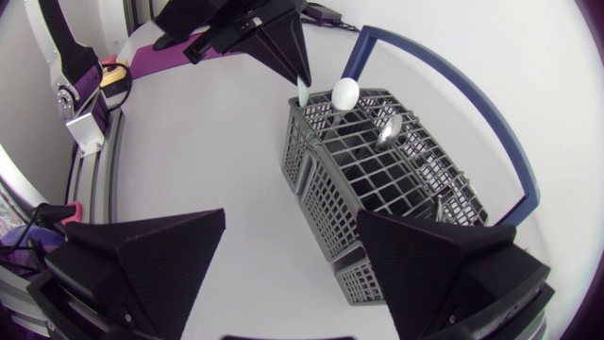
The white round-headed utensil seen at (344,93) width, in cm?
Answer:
2.8 centimetres
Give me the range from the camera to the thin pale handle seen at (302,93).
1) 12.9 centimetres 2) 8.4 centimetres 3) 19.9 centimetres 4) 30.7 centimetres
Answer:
3) 19.9 centimetres
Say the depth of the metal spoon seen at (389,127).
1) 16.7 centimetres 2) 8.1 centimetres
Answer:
1) 16.7 centimetres
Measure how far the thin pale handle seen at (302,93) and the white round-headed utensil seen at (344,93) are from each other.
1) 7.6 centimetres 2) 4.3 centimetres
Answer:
2) 4.3 centimetres
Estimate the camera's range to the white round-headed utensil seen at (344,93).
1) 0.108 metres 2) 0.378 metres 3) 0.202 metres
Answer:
3) 0.202 metres
